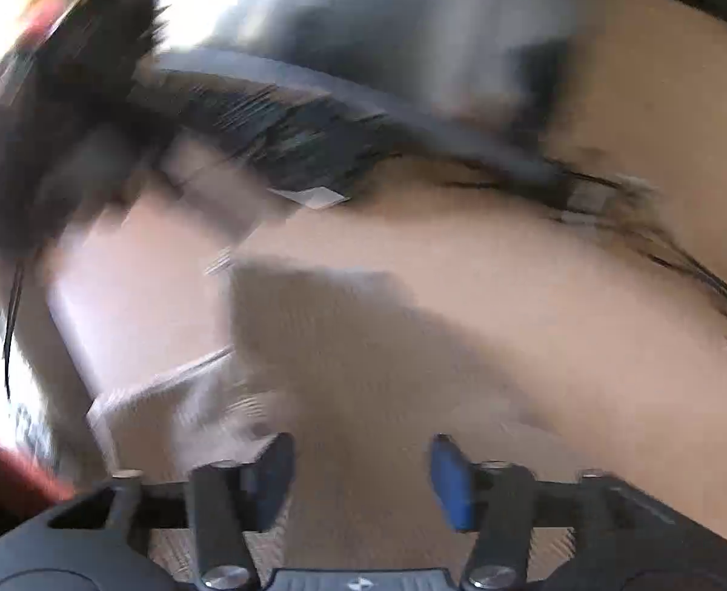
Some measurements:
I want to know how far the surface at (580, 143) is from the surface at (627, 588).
542 mm

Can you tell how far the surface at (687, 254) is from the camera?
418 mm

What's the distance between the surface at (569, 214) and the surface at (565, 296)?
148 mm

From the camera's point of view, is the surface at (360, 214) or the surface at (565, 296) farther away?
the surface at (360, 214)

